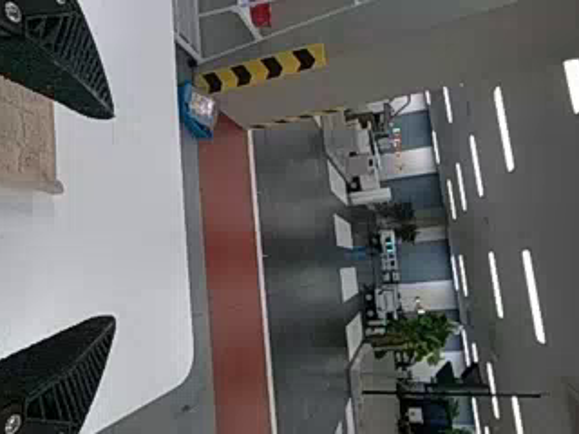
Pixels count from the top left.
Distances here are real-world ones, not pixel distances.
Q1. distance between the spot at [51, 255] and the spot at [478, 389]? Round it.
A1. 649 cm.

Q2. The spot at [458, 353] vs the spot at [353, 243]: is the first one nearer the camera? True or false?
A2. False.

Q3. I want to know how far the spot at [353, 243] is from the spot at [248, 118]. Round it.
A3. 605 cm.

Q4. Is the spot at [478, 389] farther from the camera than the spot at [404, 60], or is it the other way around?
A4. The spot at [478, 389].

Q5. What is the distance between the camera and the spot at [306, 297]? Round it.
A5. 436 cm.

